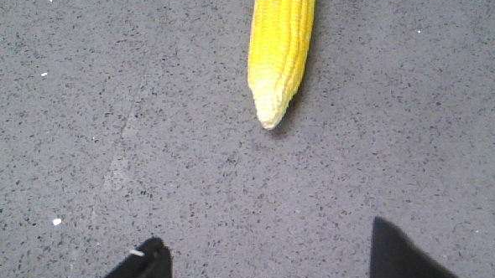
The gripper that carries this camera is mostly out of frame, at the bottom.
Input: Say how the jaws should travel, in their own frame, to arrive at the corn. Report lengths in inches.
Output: Should be 0.3 in right, 2.1 in up and 8.9 in forward.
